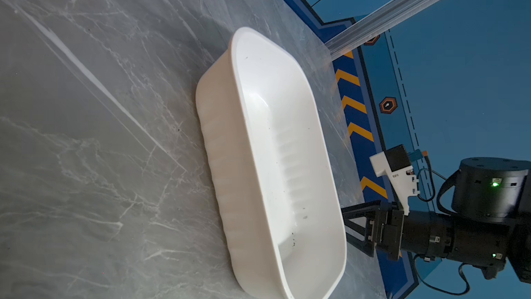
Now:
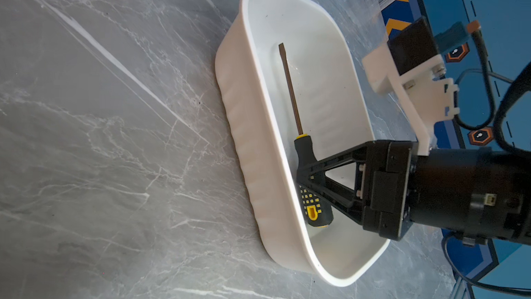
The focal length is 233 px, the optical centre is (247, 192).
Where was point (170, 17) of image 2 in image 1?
[153, 42]
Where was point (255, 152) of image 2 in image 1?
[233, 184]
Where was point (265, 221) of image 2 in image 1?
[238, 252]
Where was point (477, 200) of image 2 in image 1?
moved
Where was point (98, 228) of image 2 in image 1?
[62, 262]
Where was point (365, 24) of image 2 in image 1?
[320, 71]
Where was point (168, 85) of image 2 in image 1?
[149, 110]
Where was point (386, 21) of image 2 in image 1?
[336, 71]
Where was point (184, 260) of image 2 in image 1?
[156, 294]
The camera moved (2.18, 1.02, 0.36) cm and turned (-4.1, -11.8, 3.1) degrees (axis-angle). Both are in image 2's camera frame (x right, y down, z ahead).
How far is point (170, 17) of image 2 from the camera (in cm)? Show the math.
Same point in image 1: (153, 42)
Lens distortion: small, but non-square pixels can throw off triangulation
Estimated depth ≈ 20.5 cm
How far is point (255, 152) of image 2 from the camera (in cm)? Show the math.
Same point in image 1: (233, 184)
Lens distortion: small
With the camera's turn undone = (233, 184) rotated by (4.1, 11.8, -3.1) degrees = (280, 167)
Shift in x = 280 - 255 = 25 px
Pixels from centre = 280 - 247 = 33 px
Depth = (focal length * move right - pixels from centre * move ahead) / shift = (233 * 2.18 - 33 * 0.36) / 25 = (507.94 - 11.88) / 25 = 496.06 / 25 = 19.8 cm
